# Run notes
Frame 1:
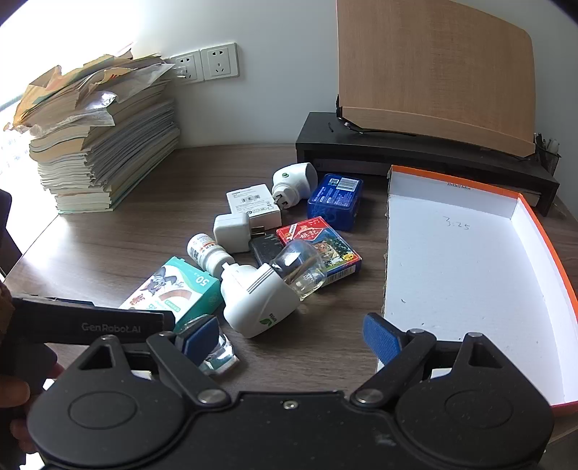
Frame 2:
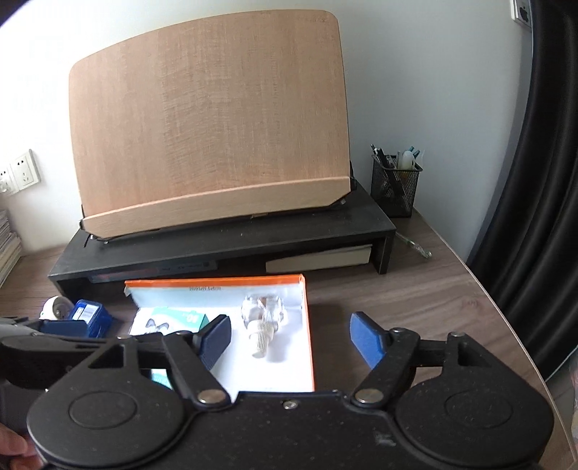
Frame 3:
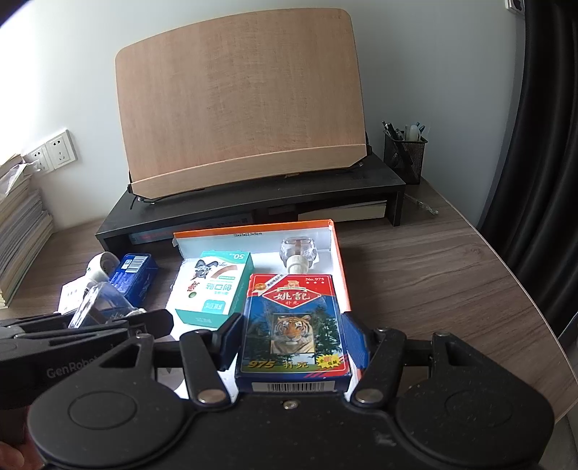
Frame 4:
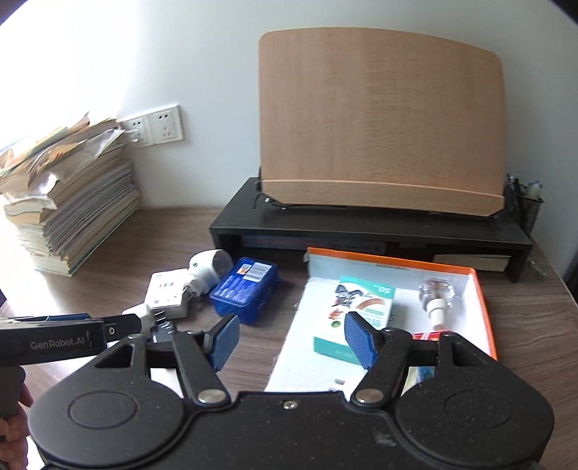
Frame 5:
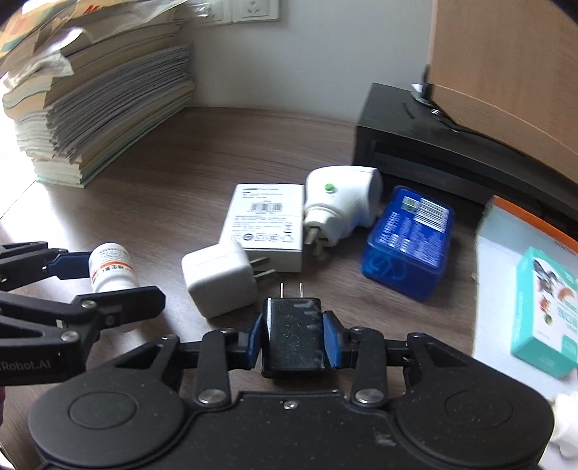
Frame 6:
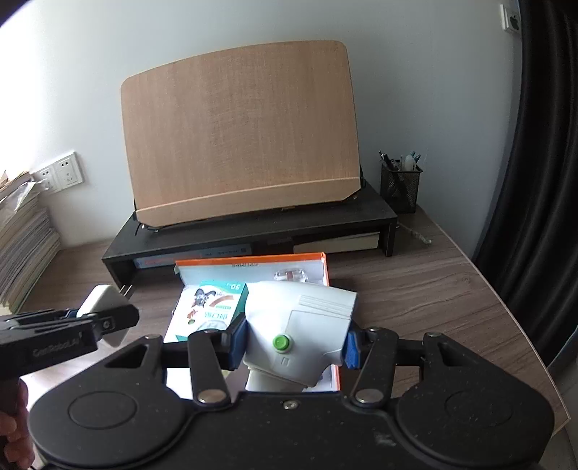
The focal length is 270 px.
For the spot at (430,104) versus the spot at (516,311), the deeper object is the spot at (516,311).
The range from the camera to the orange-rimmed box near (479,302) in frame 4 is 0.257 m.
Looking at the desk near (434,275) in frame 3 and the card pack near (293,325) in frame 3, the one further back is the desk.
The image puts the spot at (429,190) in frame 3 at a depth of 0.497 m.
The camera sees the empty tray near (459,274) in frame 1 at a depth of 0.267 m.
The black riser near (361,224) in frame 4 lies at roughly 0.354 m from the camera.
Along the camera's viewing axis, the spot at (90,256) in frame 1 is 0.335 m out.
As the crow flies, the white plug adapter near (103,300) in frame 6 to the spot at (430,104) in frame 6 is 0.673 m.
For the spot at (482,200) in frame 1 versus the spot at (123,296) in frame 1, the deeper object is the spot at (482,200) in frame 1.
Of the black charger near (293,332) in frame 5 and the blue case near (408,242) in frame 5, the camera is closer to the black charger.
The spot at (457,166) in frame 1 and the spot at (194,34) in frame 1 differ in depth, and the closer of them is the spot at (457,166) in frame 1.
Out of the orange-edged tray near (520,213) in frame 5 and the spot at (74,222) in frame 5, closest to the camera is the orange-edged tray near (520,213) in frame 5.
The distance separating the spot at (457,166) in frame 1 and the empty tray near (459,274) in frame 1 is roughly 0.190 m.
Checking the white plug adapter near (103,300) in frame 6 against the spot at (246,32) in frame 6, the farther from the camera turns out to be the spot at (246,32) in frame 6.
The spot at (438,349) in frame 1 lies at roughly 0.081 m from the camera.
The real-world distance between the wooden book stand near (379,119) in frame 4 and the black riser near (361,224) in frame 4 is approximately 0.155 m.
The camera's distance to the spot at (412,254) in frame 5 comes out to 0.170 m.
